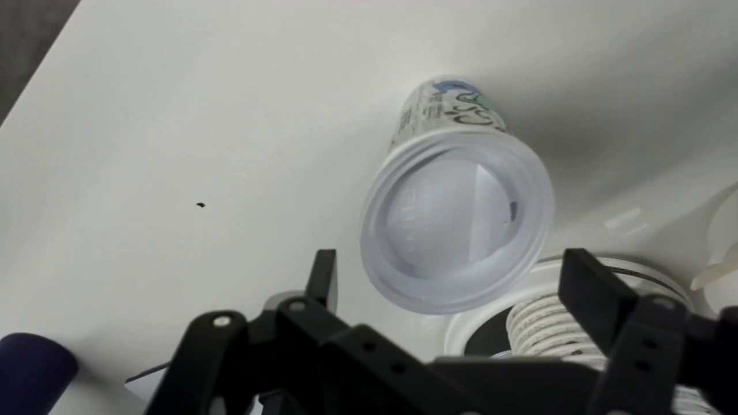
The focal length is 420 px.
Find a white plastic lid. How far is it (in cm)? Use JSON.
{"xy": [459, 209], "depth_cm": 19.9}
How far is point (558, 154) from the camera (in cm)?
31.5
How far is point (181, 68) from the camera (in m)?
0.296
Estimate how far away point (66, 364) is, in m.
0.500
